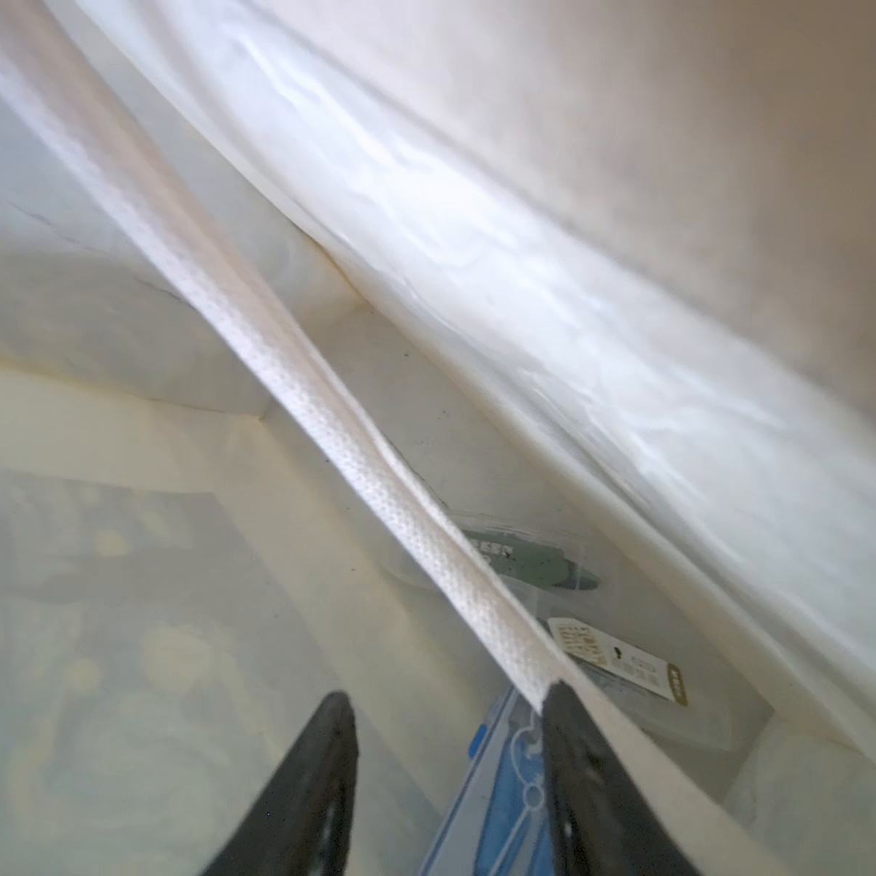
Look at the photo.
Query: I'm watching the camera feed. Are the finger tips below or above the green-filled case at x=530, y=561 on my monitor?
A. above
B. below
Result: B
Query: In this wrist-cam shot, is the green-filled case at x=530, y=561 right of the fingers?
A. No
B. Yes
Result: B
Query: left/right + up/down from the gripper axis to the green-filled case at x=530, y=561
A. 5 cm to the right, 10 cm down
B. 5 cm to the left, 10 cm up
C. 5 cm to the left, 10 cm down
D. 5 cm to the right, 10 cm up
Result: A
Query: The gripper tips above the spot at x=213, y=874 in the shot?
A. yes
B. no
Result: A
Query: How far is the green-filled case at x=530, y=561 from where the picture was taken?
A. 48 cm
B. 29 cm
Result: B
